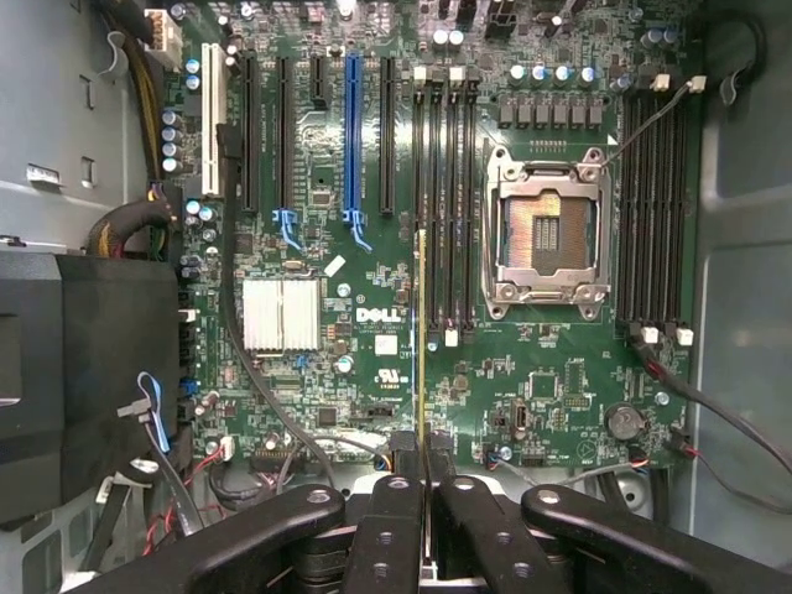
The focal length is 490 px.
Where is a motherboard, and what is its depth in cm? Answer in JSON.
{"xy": [463, 229], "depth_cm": 29.3}
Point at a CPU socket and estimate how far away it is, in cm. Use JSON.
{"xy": [546, 217], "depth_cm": 29.1}
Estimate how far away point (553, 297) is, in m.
0.292
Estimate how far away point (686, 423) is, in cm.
30.1
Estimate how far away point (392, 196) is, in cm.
29.1
